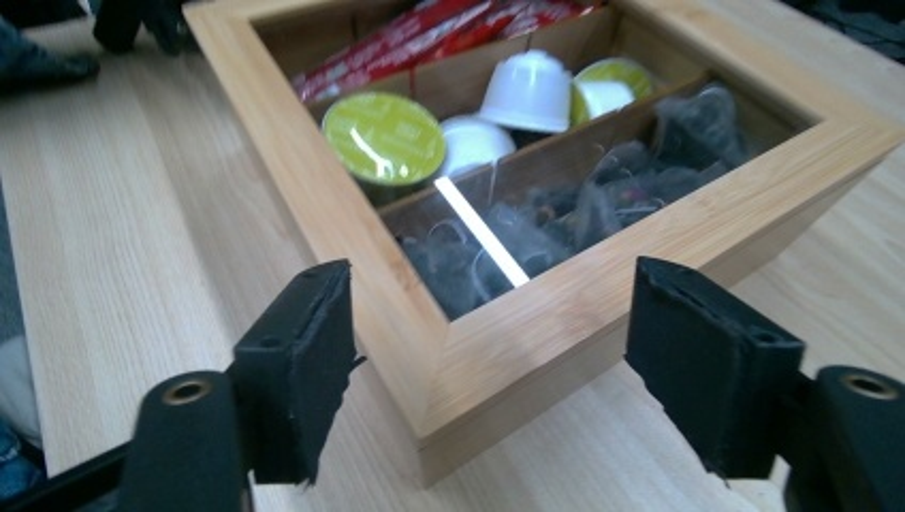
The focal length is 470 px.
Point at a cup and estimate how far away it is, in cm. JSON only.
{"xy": [530, 90], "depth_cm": 22.2}
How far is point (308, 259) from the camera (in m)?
0.242
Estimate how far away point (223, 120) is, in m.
0.302
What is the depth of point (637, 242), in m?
0.161
